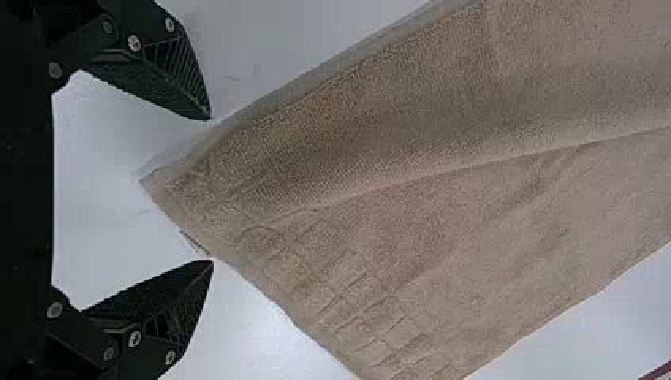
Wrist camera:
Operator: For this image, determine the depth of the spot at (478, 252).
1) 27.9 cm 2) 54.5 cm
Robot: 1
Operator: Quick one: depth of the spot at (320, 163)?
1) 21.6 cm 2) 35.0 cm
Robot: 1
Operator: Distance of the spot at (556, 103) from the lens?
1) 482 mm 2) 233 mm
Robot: 2
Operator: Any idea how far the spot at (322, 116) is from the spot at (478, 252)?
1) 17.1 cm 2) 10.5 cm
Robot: 1
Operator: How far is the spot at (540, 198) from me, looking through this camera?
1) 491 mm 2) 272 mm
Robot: 2
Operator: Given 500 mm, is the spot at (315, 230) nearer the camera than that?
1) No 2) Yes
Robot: 2
